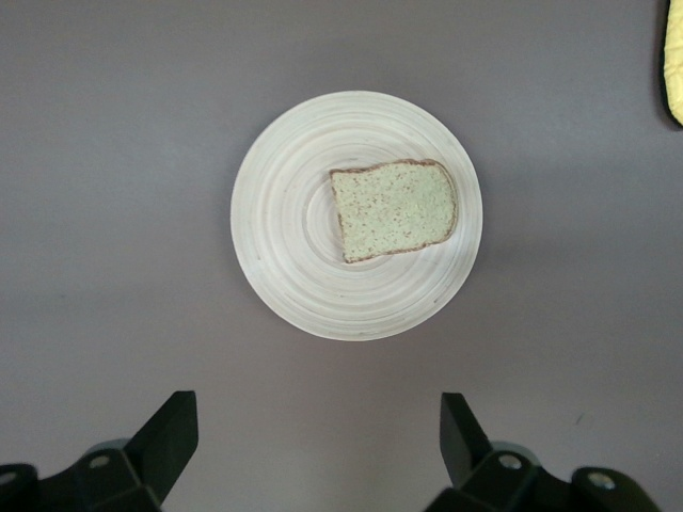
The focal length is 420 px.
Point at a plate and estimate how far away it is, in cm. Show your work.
Position in the image: (283, 213)
Endpoints: (232, 216), (481, 216)
Size in pixels = 481 − 232 = 249 px
Actual size ≈ 29.6 cm
Distance = focal length × actual size ÷ size in pixels = 420 × 29.6 ÷ 249 = 49.9 cm
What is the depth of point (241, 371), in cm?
57.5
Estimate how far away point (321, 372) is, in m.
0.578
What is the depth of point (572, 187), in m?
0.527
